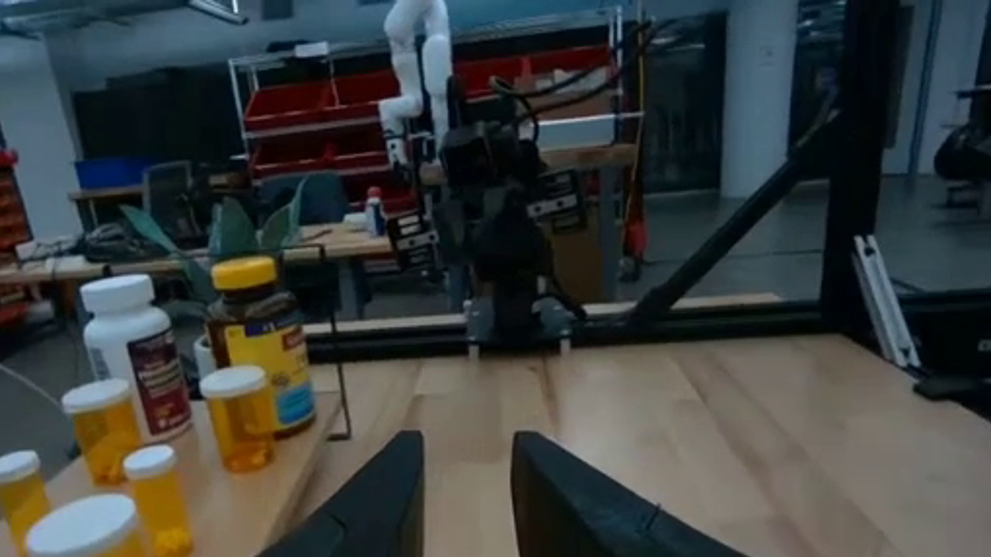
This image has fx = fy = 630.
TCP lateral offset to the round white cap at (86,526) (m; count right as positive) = -0.157
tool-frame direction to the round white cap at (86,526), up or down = down
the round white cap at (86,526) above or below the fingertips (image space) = below
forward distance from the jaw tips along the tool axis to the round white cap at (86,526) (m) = 0.135
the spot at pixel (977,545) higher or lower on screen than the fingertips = lower
